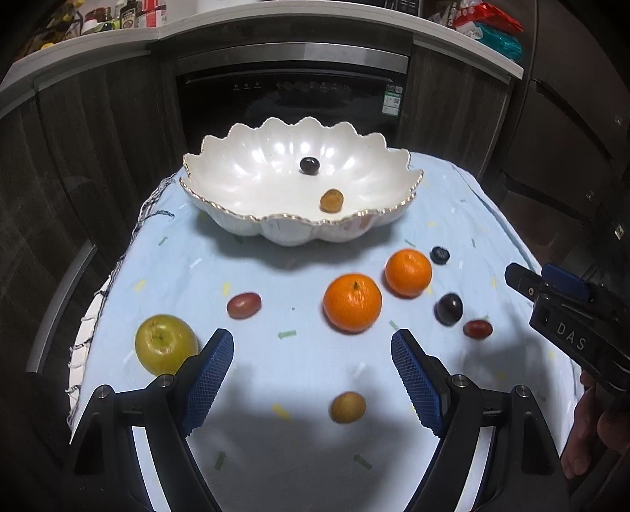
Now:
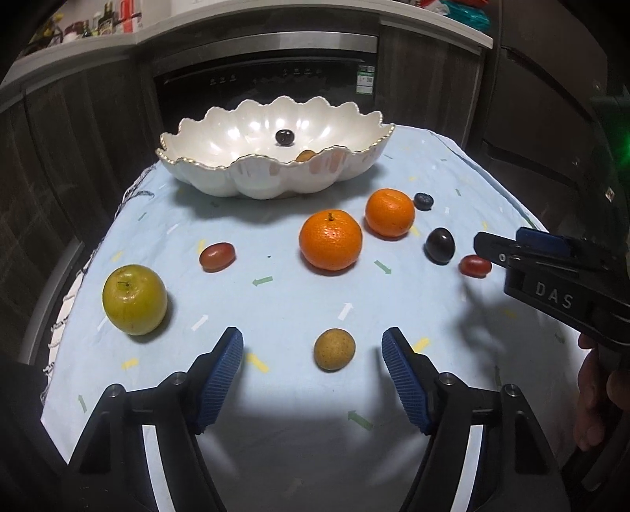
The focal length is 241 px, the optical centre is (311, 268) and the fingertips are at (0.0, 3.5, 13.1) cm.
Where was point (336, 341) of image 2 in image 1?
[351, 403]
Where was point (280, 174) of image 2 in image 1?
[310, 230]
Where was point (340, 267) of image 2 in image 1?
[359, 329]
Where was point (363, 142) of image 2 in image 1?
[388, 182]
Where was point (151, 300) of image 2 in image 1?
[185, 354]
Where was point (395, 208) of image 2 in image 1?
[414, 273]
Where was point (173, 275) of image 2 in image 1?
[199, 318]
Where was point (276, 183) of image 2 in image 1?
[305, 236]
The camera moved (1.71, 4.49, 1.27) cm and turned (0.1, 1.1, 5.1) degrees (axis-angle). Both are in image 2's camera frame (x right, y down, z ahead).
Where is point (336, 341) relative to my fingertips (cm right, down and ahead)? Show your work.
Match in image 1: (351, 403)
Lens distortion: too large to triangulate
Depth by eye ≈ 12.1 cm
Right of the camera = (x - centre x) · depth / focal length = (336 - 311) · 12.1 / 241 = 1.3 cm
Down from the camera = (y - centre y) · depth / focal length = (341 - 268) · 12.1 / 241 = 3.7 cm
Offset = (right, down, depth) - fingertips = (1.3, 3.7, 12.1) - (0.0, 3.5, 13.1) = (1.3, 0.2, -1.0) cm
Would the fingertips close on that exact spot? yes
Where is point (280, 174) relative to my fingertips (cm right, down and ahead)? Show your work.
Match in image 1: (310, 230)
Lens distortion: too large to triangulate
Depth by eye ≈ 17.7 cm
Right of the camera ≈ -2.4 cm
Down from the camera ≈ -7.3 cm
Offset = (right, down, depth) - fingertips = (-2.4, -7.3, 17.7) - (0.0, 3.5, 13.1) = (-2.4, -10.8, 4.6) cm
Would the fingertips close on that exact spot? no
